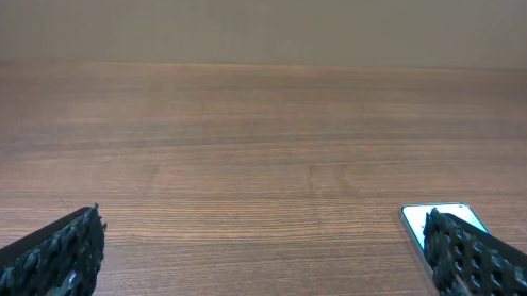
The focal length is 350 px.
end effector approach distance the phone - 177 millimeters
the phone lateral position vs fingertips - right 135 millimeters
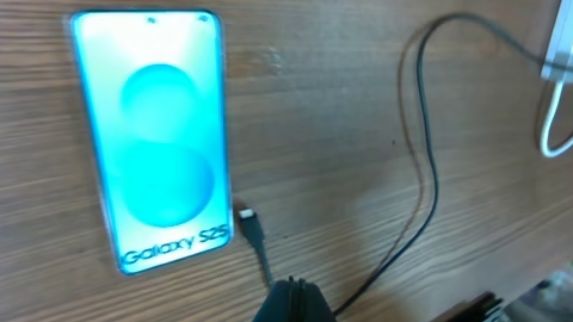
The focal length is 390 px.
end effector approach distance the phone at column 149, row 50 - 123 millimeters
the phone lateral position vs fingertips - left 73 millimeters
